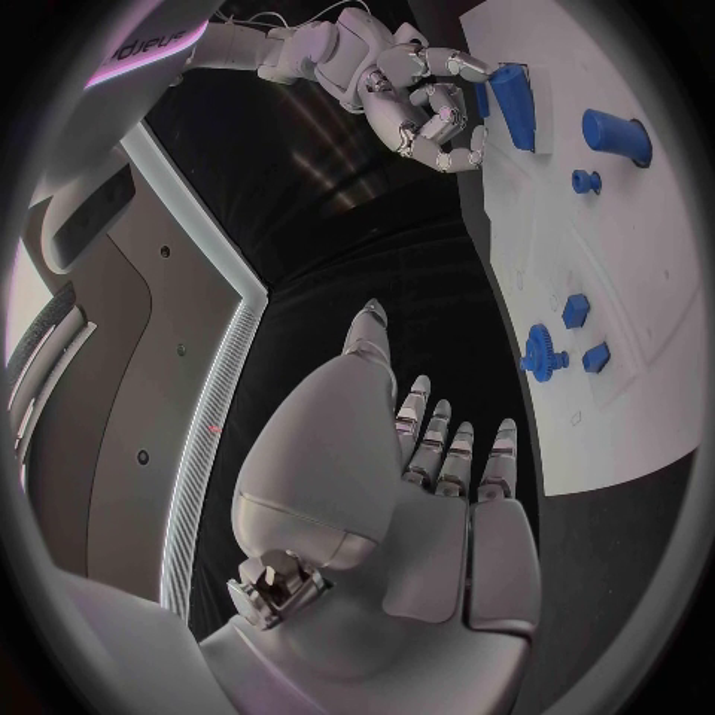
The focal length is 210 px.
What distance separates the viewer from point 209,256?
1.231 m

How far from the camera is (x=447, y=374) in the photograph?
69.5 cm

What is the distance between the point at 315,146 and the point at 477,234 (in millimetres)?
923

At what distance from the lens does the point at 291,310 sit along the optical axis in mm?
1452

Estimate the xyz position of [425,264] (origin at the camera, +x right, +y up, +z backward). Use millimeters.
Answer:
(334, 387, -954)

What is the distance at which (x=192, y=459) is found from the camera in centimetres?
111.9

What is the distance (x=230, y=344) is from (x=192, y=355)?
0.323 meters

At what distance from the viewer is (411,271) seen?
3.215ft

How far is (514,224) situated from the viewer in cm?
19.9

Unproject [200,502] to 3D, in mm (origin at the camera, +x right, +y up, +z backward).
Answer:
(-1191, -860, -1102)

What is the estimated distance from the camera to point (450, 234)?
0.947m

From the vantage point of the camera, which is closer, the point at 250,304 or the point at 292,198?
the point at 292,198

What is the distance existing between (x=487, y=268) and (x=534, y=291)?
214mm

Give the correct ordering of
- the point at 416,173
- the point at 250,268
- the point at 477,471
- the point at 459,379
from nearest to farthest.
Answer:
the point at 477,471 → the point at 459,379 → the point at 416,173 → the point at 250,268

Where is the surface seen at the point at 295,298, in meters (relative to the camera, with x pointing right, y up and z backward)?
(-0.491, 0.377, -1.494)

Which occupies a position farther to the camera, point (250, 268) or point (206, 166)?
point (250, 268)

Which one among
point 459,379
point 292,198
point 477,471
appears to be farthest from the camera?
point 292,198

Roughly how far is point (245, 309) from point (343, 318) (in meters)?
1.046

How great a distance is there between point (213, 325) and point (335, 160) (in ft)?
4.181

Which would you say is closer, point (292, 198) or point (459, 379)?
point (459, 379)

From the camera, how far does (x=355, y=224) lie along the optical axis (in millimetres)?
1171

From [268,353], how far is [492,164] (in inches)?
57.51

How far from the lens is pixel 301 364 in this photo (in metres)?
1.133
